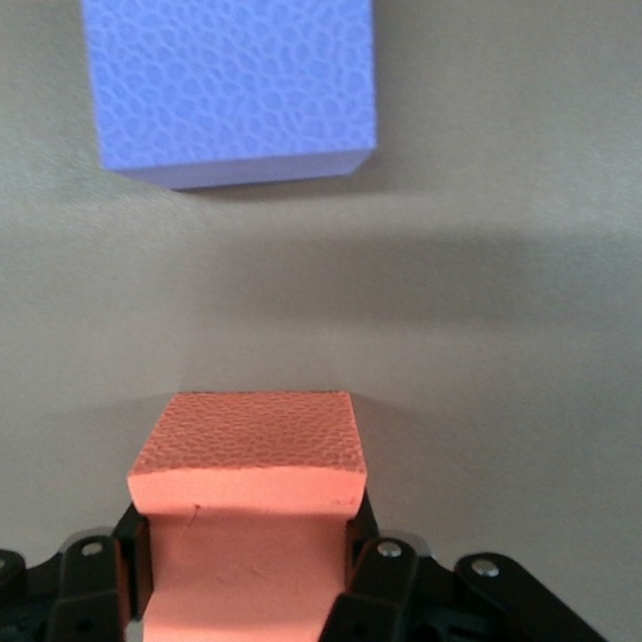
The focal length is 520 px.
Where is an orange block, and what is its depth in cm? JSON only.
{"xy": [248, 480], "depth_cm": 12.7}
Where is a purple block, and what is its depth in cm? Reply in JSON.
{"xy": [218, 92], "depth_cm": 10.6}
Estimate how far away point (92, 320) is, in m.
0.18
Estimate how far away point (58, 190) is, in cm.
17.0
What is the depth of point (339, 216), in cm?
17.0
